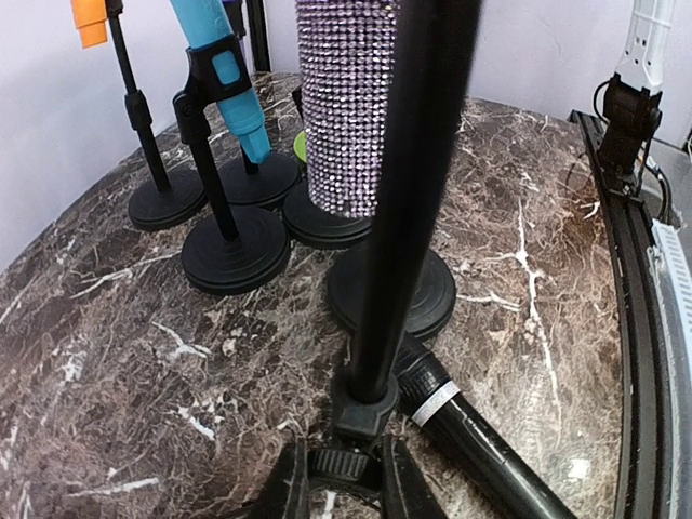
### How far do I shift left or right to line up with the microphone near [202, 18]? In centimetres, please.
Left 9.6 centimeters

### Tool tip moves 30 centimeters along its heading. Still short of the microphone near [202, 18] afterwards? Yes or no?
No

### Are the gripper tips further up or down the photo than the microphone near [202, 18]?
Down

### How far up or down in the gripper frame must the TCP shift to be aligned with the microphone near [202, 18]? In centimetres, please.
Up 15.5 centimeters

